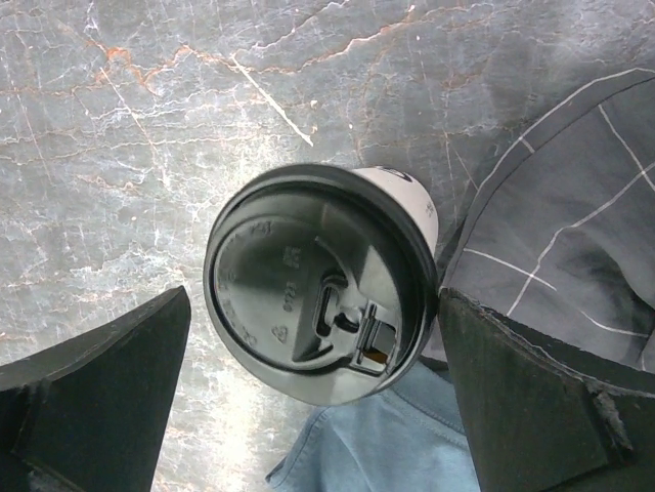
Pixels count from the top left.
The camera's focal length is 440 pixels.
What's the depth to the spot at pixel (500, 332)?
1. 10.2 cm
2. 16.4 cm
1.
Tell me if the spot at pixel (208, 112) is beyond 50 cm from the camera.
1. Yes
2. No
2.
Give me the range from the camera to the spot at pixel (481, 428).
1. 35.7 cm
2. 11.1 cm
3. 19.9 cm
2.
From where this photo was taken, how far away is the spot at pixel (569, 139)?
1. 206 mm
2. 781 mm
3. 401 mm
1.
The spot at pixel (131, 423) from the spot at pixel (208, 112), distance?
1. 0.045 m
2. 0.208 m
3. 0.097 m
2.
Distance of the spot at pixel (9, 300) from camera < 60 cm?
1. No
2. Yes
2.
